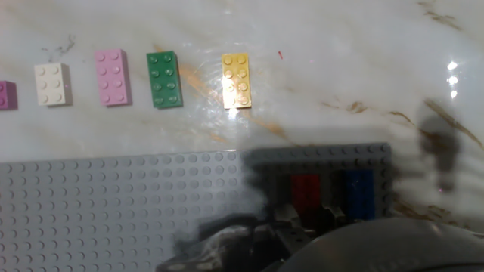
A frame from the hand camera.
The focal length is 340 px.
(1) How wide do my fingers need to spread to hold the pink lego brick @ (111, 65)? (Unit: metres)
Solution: 0.018 meters.
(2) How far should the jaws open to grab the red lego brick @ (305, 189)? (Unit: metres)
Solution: 0.017 meters.
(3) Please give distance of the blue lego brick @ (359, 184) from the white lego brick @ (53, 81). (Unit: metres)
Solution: 0.191 meters.
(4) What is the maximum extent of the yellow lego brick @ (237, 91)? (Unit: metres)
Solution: 0.032 meters.
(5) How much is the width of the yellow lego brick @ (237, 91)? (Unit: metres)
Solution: 0.016 meters.
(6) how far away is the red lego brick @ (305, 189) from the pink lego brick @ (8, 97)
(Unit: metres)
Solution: 0.185 meters.
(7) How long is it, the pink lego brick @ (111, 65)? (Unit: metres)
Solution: 0.032 meters.
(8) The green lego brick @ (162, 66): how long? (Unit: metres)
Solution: 0.032 meters.
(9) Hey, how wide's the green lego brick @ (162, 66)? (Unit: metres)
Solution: 0.016 meters.
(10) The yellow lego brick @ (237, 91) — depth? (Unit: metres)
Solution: 0.206 meters.
